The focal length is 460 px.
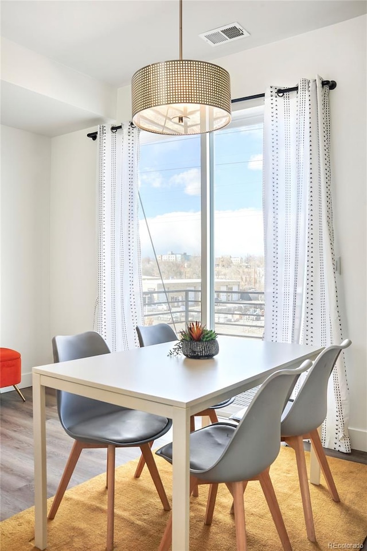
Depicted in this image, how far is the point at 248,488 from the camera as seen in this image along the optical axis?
2.45m

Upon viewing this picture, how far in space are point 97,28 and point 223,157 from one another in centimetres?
136

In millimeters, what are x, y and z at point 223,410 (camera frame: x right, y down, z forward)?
(316, 1070, 3662)

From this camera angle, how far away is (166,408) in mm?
1548

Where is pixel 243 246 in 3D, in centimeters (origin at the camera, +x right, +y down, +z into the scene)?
(50, -24, 380)

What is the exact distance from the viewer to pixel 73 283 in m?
4.71

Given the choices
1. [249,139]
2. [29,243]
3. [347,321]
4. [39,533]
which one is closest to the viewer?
[39,533]

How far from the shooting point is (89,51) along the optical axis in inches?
140

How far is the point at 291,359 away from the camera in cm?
221

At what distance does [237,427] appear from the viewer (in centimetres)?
152

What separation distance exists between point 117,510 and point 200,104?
1.94m

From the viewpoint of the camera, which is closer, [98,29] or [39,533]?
[39,533]

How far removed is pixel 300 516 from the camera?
2.16m

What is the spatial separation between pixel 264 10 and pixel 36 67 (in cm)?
178

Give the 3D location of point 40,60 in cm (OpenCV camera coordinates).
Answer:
(-112, -169, 363)

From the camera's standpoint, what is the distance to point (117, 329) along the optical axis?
4.11 meters

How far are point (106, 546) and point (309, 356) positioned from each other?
49.8 inches

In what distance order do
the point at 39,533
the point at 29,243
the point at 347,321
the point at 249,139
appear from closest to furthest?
the point at 39,533 → the point at 347,321 → the point at 249,139 → the point at 29,243

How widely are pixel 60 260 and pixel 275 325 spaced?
8.39 ft

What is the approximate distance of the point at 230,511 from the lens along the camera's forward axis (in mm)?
2215

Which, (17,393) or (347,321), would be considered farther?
(17,393)

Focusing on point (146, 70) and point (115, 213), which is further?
point (115, 213)

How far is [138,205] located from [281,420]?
2.59 meters
